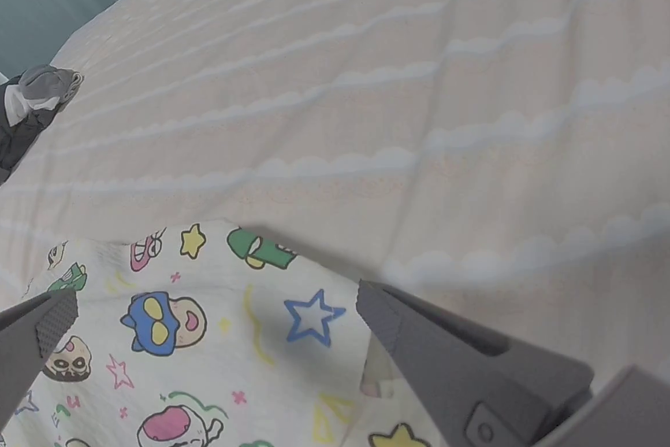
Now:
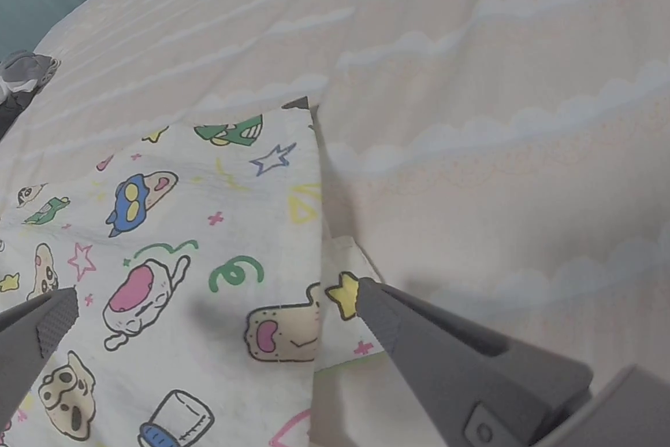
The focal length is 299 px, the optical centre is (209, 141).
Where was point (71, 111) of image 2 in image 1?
[100, 143]
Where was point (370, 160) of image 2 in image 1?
[469, 271]
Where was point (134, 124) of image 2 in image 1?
[179, 177]
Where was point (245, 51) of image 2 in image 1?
[310, 103]
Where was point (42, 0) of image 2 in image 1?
[61, 6]
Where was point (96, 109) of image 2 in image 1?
[130, 147]
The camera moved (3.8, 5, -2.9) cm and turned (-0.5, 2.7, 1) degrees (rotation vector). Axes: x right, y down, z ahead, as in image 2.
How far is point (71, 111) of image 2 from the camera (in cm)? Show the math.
Match in image 1: (100, 143)
Lens distortion: too large to triangulate
Depth ~ 45.1 cm
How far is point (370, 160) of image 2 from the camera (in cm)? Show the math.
Match in image 1: (469, 271)
Lens distortion: too large to triangulate
Depth ~ 14.5 cm
